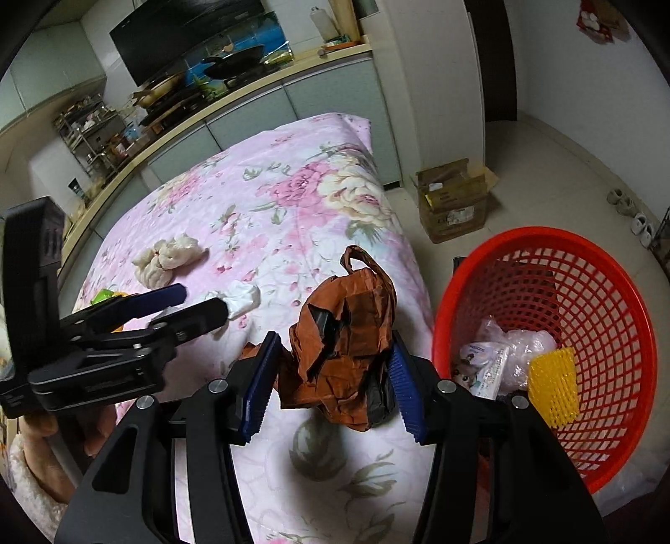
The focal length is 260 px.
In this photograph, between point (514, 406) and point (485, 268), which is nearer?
point (514, 406)

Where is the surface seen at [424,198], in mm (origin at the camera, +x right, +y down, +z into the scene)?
(345, -287, 899)

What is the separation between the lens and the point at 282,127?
445 mm

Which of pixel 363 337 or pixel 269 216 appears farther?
pixel 269 216

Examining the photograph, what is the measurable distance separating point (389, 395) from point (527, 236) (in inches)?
6.45

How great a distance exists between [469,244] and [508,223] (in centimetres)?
24.9

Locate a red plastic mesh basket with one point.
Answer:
[586,268]

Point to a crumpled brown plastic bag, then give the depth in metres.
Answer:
[344,334], 0.102 metres

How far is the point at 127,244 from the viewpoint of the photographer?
0.386m

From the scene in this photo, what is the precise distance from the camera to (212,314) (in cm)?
14.5

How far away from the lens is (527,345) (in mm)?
200

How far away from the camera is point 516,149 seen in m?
1.238

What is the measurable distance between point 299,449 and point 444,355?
95 millimetres

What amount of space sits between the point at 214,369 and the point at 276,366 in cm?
8.3

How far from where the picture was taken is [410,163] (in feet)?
3.344

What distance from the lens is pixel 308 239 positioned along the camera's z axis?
0.204m

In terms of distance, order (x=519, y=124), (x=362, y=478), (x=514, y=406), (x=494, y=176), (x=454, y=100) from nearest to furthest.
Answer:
(x=514, y=406)
(x=362, y=478)
(x=454, y=100)
(x=494, y=176)
(x=519, y=124)

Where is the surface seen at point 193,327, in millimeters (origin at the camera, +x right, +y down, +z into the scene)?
(-78, 29, 128)

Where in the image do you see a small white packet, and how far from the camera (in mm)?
[483, 361], 205 mm

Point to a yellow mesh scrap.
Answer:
(552,384)

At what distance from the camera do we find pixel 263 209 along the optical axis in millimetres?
250
